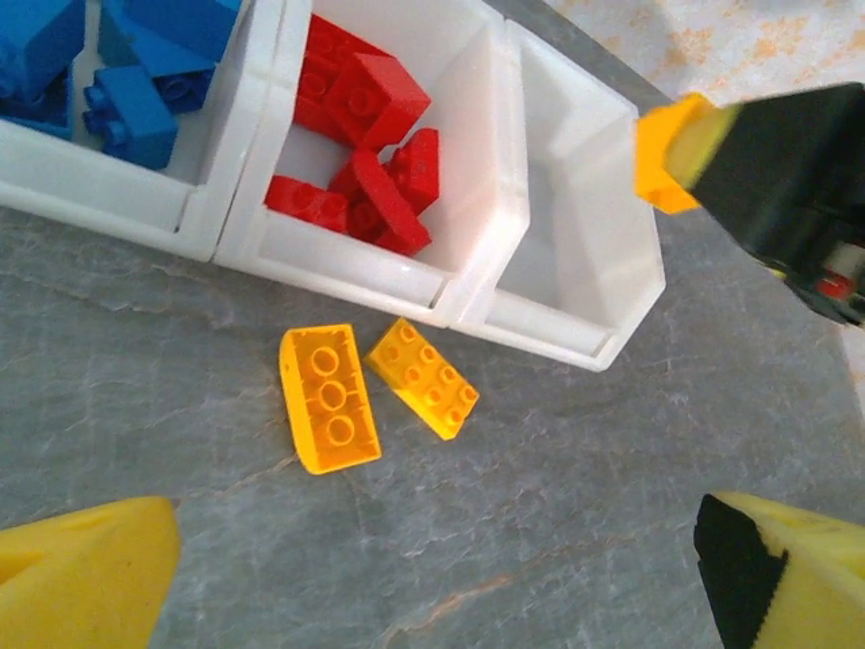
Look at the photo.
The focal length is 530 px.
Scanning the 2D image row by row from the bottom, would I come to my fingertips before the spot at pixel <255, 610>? Nope.
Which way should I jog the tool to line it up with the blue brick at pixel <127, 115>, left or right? Left.
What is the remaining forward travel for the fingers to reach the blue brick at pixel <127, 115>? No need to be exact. About 0.16 m.
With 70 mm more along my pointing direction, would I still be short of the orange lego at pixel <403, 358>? Yep.
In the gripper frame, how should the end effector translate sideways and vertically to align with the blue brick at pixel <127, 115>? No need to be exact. Left: 0.12 m, then up: 0.06 m.
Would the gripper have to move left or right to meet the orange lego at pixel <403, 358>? Left.
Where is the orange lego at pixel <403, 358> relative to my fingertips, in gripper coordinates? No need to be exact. Left: 0.02 m, then down: 0.07 m, then forward: 0.18 m.
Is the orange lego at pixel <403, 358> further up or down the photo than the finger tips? Up.
